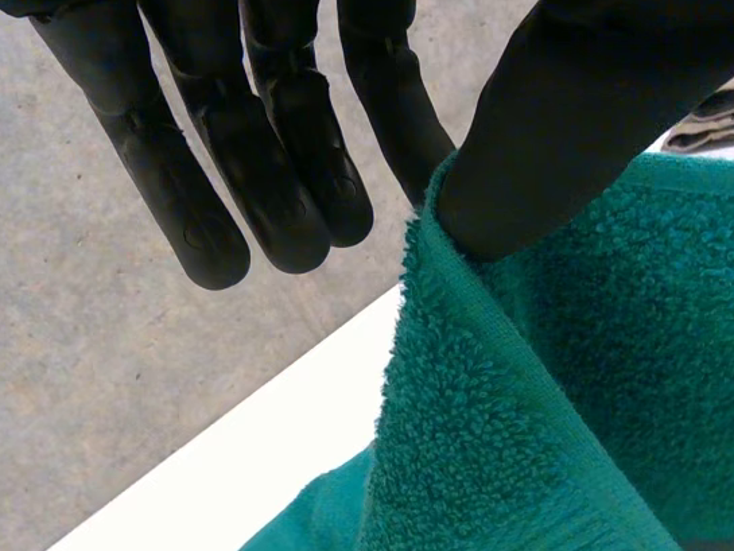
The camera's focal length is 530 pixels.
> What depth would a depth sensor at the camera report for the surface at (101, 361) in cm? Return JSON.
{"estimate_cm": 57.7}
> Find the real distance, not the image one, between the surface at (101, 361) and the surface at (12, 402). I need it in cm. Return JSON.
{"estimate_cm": 9.3}
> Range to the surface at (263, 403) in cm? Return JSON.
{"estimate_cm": 61.5}
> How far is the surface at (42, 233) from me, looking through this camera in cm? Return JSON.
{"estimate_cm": 54.5}
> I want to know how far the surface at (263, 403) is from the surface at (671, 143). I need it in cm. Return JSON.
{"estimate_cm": 56.4}
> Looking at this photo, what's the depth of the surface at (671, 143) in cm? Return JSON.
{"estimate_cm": 62.0}
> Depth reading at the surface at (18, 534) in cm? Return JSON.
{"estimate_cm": 54.8}
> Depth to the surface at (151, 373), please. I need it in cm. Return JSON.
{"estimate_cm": 60.2}
